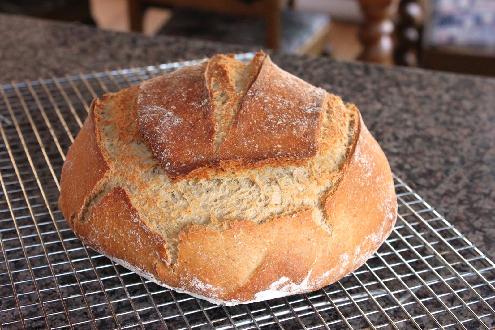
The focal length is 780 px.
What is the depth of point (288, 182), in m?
0.538
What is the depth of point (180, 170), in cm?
52.9
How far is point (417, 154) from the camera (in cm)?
71.6
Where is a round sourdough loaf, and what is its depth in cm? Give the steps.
Position in the image: (230, 181)
Endpoints: (64, 166), (395, 199)
Size in pixels = √((395 - 64)² + (199 - 166)²) = 333 px
Real size ≈ 23.0 cm
Distance = focal length · real size / size in pixels = 780 · 23.0 / 333 = 53.9 cm
